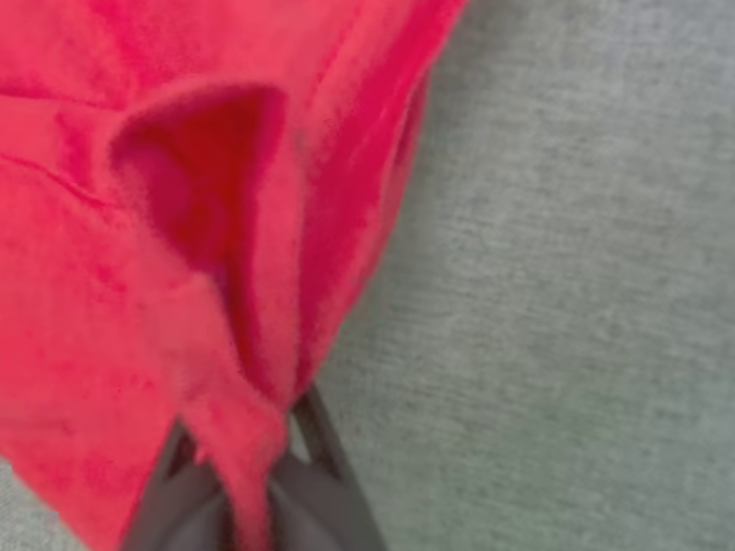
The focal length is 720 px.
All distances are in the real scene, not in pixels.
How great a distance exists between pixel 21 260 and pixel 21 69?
0.039 m

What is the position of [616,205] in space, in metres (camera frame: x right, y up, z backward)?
(0.042, 0.012, -0.132)

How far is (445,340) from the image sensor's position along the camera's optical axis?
0.131 metres

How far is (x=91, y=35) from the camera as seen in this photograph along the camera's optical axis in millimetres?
137

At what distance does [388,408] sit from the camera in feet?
0.429

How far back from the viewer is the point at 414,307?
0.433ft

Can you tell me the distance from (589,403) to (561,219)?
32mm

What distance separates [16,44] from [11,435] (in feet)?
0.261

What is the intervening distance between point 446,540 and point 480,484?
12mm

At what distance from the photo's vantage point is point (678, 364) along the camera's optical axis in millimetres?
129

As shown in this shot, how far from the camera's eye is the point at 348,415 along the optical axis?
13.1 cm

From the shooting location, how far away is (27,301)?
13.2cm

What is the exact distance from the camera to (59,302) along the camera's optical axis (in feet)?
0.430

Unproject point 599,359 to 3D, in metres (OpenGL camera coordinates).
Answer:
(0.039, -0.015, -0.130)

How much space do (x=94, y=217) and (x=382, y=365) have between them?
0.060m

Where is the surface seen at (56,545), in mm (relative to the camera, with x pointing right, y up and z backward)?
(-62, -55, -134)

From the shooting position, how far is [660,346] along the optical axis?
129mm

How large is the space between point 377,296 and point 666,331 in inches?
1.91
